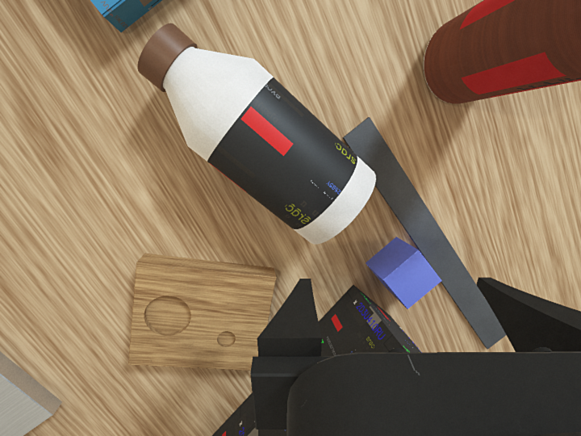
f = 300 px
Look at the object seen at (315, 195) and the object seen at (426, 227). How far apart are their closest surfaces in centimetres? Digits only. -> 1.4
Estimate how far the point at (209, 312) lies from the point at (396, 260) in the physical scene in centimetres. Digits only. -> 13.3
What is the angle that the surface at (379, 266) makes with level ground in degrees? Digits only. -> 90
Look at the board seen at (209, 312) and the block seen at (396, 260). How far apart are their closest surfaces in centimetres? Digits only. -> 7.0
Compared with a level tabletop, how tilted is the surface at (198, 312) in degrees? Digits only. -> 0
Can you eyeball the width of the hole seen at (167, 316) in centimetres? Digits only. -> 3.0
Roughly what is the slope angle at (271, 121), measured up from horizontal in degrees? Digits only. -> 16
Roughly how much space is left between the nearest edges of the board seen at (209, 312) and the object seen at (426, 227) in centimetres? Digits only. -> 9.5
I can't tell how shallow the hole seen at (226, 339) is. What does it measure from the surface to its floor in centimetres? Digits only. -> 0.3
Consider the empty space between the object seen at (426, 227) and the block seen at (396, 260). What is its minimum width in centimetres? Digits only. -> 0.7
